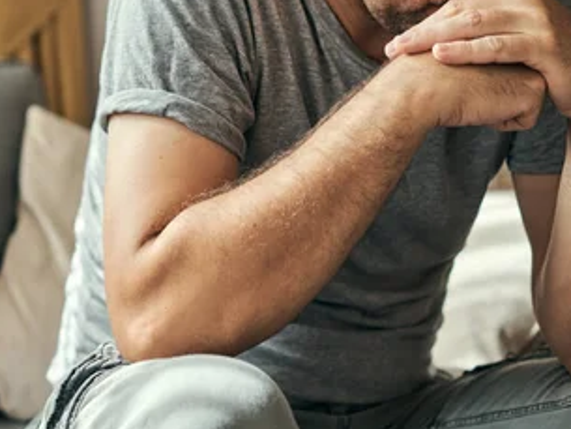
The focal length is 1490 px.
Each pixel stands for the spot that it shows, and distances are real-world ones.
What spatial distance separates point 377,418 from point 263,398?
0.44 meters

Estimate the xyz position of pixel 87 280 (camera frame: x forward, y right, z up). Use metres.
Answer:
(1.53, -0.20, -0.07)

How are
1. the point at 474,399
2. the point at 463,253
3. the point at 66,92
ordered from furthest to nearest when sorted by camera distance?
the point at 66,92, the point at 463,253, the point at 474,399

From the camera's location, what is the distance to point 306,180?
4.21 ft

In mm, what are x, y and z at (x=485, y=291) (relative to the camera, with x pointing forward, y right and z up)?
(1953, 261, -100)

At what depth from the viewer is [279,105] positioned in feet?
4.87

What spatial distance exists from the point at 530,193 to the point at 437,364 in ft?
1.15

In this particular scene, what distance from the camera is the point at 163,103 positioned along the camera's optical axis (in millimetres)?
1331

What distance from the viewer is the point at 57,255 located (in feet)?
6.80

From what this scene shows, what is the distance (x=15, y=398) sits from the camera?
6.57ft

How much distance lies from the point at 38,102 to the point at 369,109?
100cm

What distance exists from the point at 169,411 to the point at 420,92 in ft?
1.32

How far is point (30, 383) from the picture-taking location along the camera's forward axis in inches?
79.3

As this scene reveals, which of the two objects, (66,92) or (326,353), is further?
(66,92)

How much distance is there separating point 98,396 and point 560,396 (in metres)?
0.46

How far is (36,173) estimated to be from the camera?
6.89 feet

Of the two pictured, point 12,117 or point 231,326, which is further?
point 12,117

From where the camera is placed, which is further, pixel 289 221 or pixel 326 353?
pixel 326 353

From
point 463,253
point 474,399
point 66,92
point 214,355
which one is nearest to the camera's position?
point 214,355

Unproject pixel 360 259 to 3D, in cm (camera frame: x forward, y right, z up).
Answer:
(153, 8, -5)

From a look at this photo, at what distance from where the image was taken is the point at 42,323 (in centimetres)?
204

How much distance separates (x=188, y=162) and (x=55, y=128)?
86cm

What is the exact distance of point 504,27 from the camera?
1367 mm
